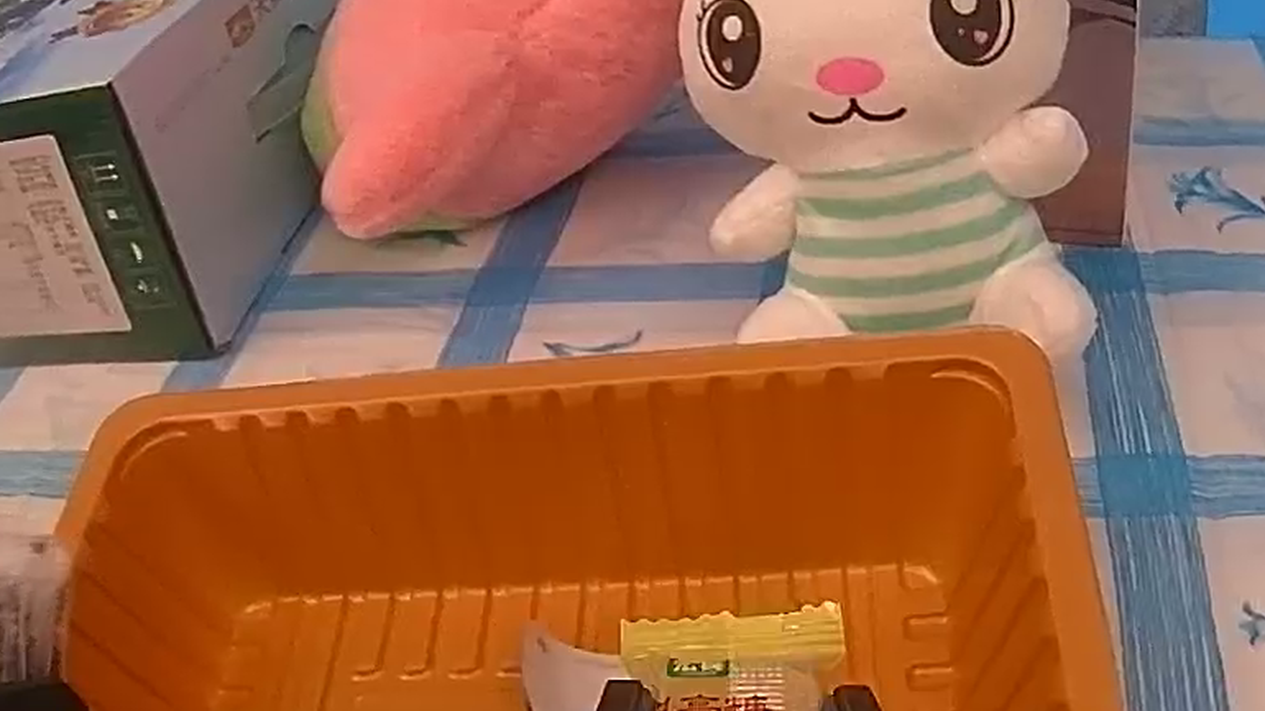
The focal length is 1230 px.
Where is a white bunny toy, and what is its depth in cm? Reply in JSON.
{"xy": [871, 45], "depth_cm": 33.9}
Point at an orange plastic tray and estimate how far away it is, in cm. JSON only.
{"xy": [314, 578], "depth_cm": 35.8}
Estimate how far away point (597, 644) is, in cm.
33.8
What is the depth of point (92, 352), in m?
0.469
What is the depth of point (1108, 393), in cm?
39.4
